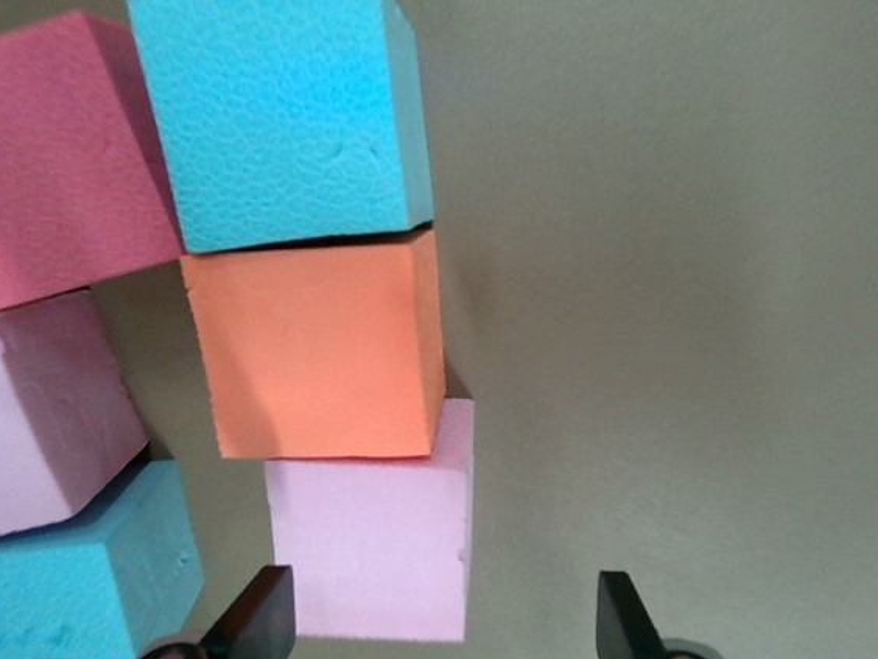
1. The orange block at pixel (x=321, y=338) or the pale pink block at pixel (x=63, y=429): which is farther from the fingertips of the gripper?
pale pink block
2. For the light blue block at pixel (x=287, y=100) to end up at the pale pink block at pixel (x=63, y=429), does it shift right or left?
left
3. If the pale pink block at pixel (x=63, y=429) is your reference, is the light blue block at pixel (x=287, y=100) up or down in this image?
up
